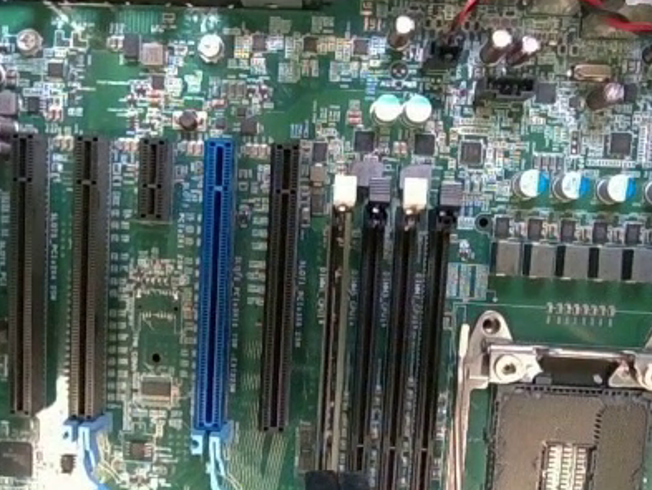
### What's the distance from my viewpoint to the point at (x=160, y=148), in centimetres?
Close to 19.9 centimetres.

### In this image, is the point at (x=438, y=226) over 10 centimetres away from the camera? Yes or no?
yes

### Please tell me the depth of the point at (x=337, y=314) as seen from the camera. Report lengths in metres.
That's 0.206 metres.

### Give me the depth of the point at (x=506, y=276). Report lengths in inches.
It's 8.2 inches away.

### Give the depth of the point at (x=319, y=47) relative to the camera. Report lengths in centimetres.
It's 20.8 centimetres away.

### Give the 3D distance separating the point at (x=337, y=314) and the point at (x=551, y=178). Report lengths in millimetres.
Just about 78 millimetres.

